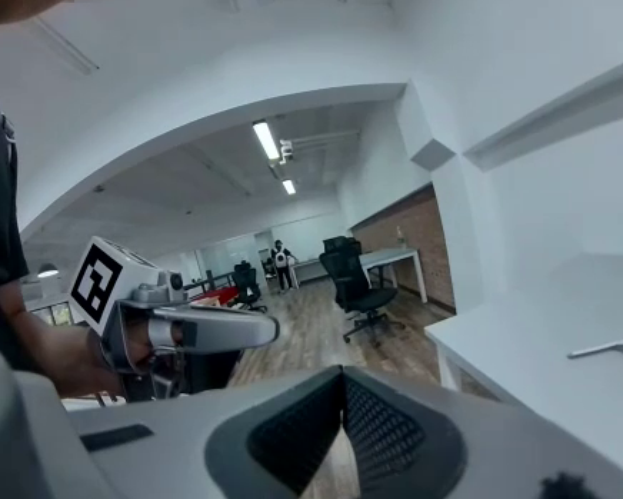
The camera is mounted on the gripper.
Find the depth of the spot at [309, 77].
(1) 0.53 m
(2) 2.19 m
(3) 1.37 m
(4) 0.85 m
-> (3) 1.37 m
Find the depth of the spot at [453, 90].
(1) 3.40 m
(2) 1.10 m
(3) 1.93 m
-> (2) 1.10 m
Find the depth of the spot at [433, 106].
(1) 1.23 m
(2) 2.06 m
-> (1) 1.23 m
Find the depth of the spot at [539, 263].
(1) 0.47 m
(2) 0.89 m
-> (2) 0.89 m
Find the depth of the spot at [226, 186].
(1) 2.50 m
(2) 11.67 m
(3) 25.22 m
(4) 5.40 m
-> (4) 5.40 m
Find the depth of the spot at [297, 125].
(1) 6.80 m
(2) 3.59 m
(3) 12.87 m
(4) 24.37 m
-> (2) 3.59 m
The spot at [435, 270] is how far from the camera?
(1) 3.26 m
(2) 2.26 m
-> (2) 2.26 m
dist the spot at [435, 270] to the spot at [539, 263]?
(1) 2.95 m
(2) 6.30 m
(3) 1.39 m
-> (3) 1.39 m
